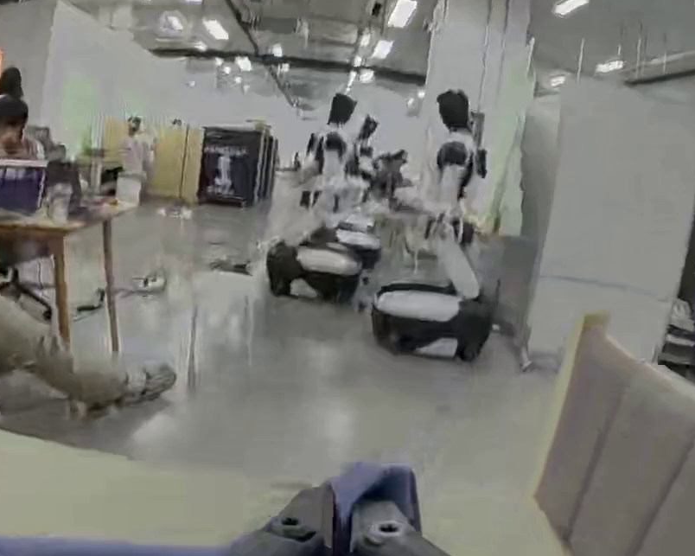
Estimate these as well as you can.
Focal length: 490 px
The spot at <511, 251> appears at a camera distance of 128 inches.
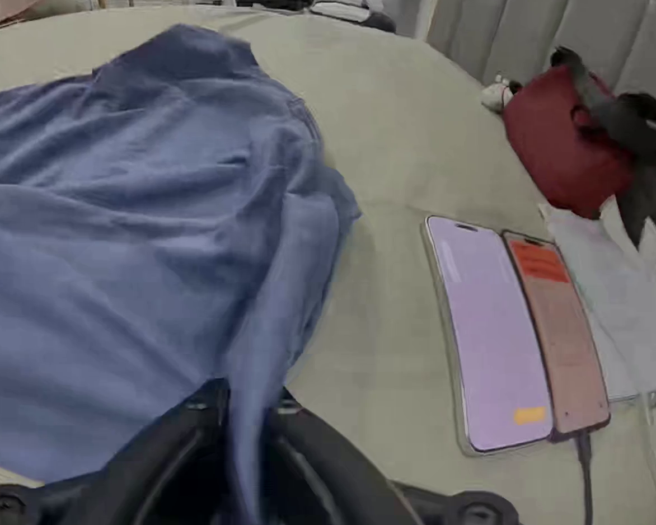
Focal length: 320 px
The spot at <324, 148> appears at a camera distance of 10 inches.
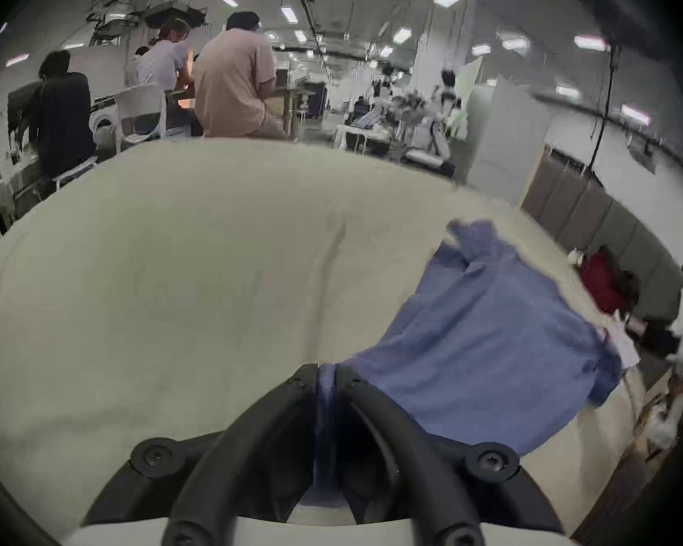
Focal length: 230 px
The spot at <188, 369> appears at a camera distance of 6 inches.
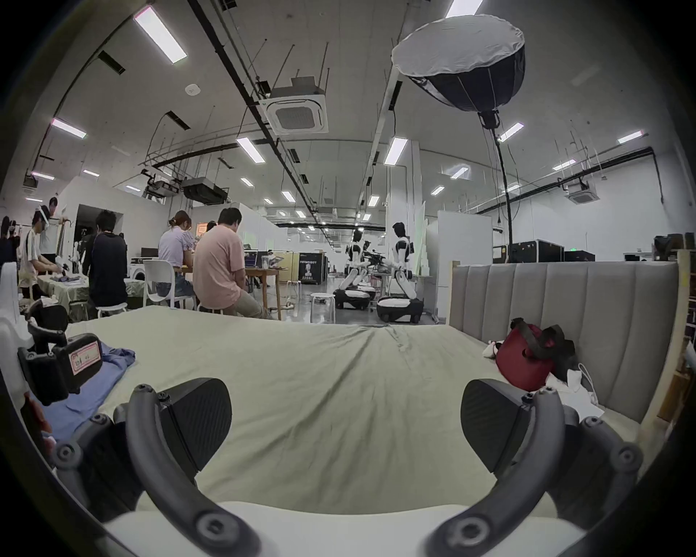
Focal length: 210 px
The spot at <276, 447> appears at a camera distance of 10 inches.
